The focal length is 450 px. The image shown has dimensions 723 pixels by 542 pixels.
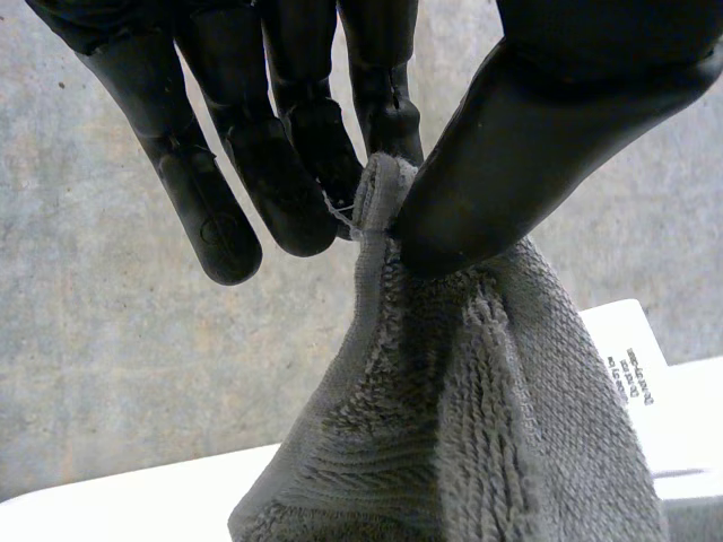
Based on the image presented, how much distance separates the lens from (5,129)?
49.8 centimetres

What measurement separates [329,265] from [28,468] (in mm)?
424

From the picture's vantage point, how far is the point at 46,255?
51.0 cm

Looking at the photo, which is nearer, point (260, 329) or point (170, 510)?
point (170, 510)

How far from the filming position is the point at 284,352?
23.13 inches

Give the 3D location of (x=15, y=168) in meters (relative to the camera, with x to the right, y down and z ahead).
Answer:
(-0.396, -0.121, 0.501)

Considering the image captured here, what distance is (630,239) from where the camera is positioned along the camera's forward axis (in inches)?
29.50

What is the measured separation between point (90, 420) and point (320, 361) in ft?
0.929

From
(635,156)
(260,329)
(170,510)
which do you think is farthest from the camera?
(635,156)

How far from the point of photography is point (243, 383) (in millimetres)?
573

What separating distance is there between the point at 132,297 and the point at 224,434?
0.678 ft

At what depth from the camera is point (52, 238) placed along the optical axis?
0.512m

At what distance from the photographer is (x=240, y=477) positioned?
1.635 ft

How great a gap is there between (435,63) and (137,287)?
20.19 inches

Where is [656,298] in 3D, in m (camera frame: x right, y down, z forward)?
(0.513, 0.042, 0.766)

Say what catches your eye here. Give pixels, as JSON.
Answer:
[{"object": "white label", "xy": [627, 350]}]

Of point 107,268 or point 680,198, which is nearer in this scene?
point 107,268

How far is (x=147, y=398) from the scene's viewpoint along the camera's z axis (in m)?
0.542
